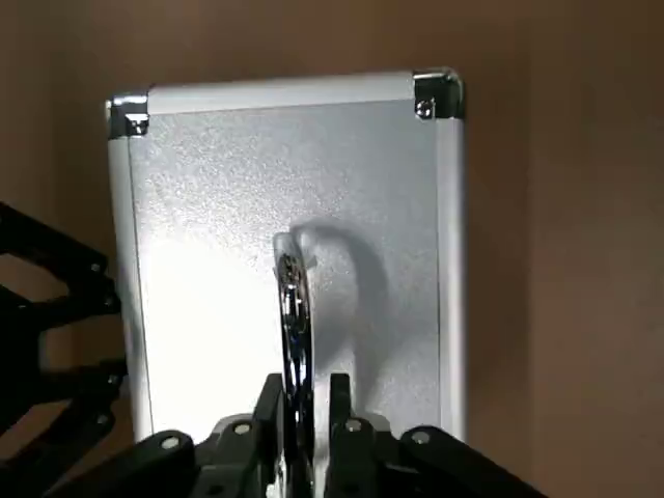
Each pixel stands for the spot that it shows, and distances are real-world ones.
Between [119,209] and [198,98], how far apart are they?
60 millimetres

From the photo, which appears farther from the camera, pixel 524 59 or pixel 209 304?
pixel 524 59

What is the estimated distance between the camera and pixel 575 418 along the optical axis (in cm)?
32.7

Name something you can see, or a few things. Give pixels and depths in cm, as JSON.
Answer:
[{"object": "handle", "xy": [288, 296], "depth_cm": 14.3}]

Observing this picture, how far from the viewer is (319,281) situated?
0.18m

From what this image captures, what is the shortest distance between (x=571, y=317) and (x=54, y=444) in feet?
1.14

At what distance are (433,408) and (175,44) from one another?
0.33 metres

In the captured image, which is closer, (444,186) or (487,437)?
(444,186)

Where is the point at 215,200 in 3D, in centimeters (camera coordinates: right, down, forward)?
(-5.2, -2.2, 17.6)

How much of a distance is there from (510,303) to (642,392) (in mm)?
128

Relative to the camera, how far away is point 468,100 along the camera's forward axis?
0.31 m

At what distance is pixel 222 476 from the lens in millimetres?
82

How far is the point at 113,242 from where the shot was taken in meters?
0.34

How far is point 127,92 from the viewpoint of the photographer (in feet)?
0.57

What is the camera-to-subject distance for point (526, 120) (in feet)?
1.01

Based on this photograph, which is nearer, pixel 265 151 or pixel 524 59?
pixel 265 151

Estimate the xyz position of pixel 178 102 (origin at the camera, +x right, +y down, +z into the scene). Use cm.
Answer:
(-6.6, -6.4, 17.2)

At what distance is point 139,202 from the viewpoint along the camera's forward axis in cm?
17.7
